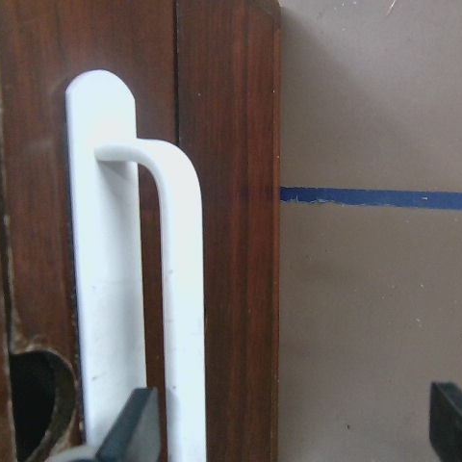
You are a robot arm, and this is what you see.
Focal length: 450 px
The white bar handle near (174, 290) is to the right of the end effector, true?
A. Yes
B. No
B.

